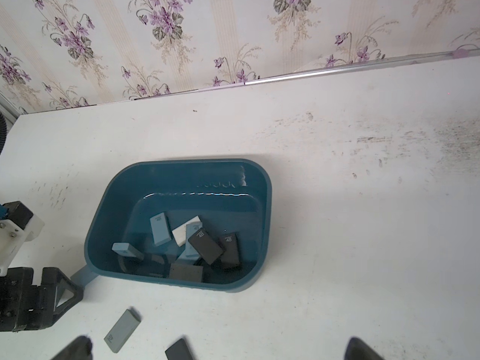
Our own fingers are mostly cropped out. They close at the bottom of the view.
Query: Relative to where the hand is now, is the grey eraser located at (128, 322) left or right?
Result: left
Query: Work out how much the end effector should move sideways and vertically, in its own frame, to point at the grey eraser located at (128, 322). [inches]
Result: left by 4.5 in and down by 7.5 in
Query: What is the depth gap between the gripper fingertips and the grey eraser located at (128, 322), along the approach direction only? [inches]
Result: around 6.9 in
